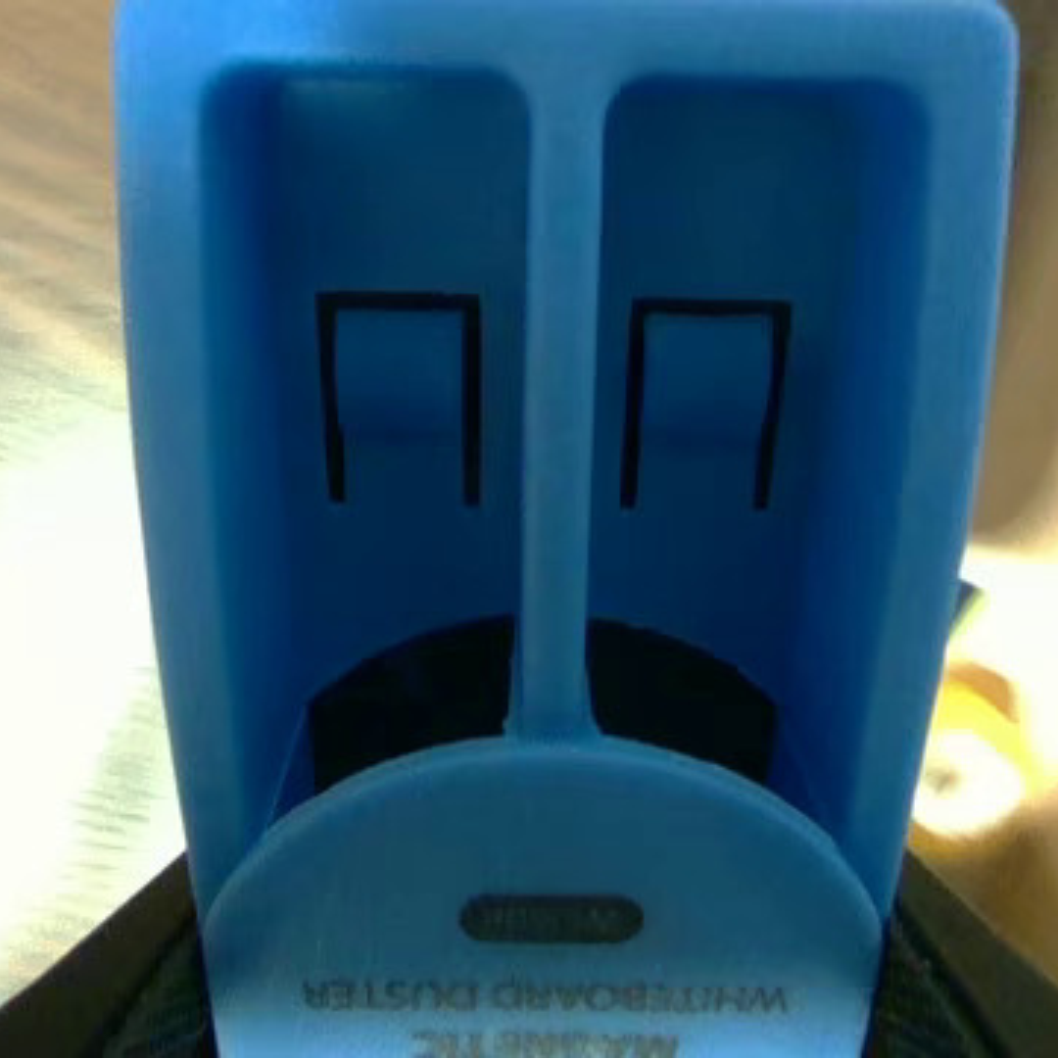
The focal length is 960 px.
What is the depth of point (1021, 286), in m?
0.270
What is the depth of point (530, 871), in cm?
6.6
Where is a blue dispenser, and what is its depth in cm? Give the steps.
Position in the image: (562, 248)
Edge pixels: (145, 529), (965, 529)
Span in the image = 965 - 145 = 820 px
Actual span: about 5.3 cm
Depth = focal length * actual span / span in the image = 960 * 5.3 / 820 = 6.2 cm
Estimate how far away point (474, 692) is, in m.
0.074
